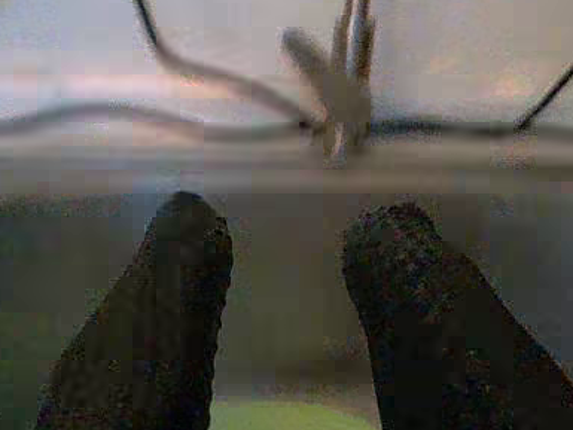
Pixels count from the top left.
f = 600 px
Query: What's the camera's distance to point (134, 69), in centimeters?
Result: roughly 41.7 centimeters
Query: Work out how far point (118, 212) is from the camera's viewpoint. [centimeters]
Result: roughly 34.5 centimeters
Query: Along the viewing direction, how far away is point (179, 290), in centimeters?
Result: roughly 7.2 centimeters
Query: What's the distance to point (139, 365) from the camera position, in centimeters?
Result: roughly 6.2 centimeters
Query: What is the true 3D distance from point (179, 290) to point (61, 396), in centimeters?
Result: roughly 1.8 centimeters
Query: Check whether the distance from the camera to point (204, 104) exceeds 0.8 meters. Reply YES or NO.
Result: NO
